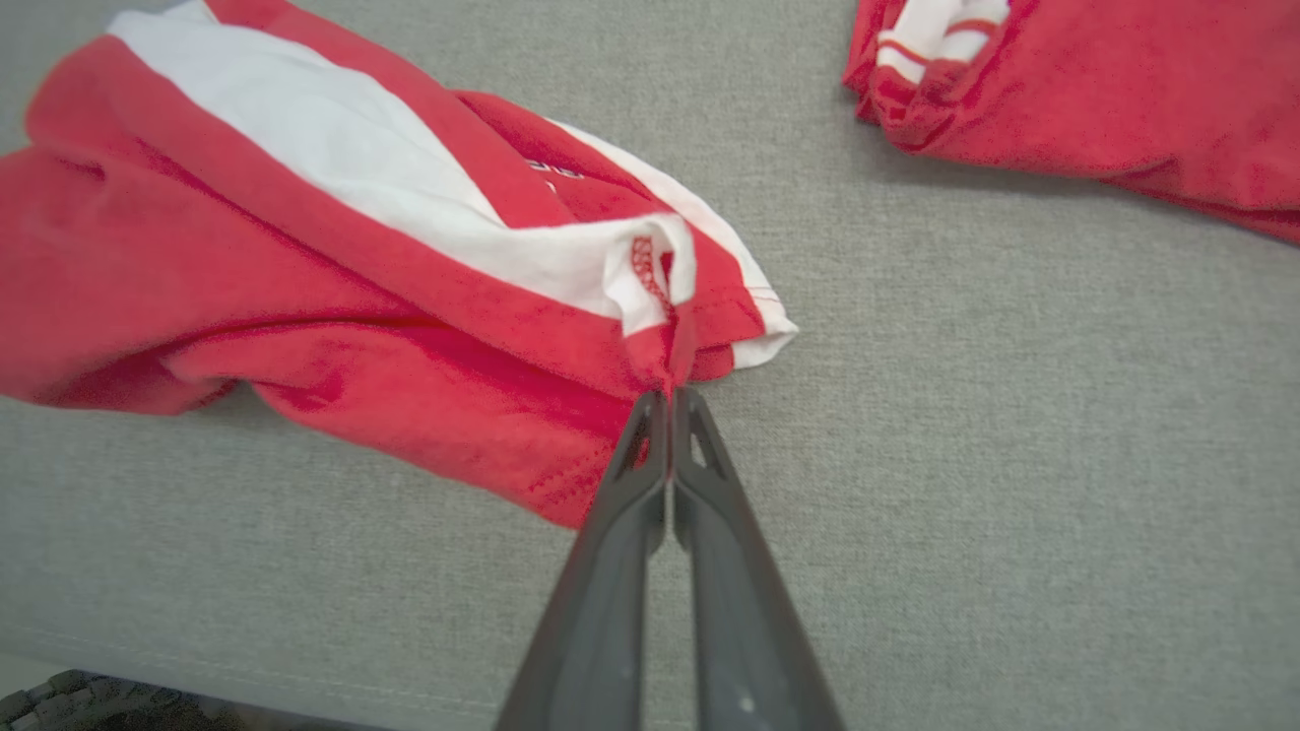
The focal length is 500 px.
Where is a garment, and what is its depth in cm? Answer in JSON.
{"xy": [305, 224], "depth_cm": 11.6}
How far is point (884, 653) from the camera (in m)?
0.148
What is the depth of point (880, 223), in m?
0.177
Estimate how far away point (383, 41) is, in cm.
22.5
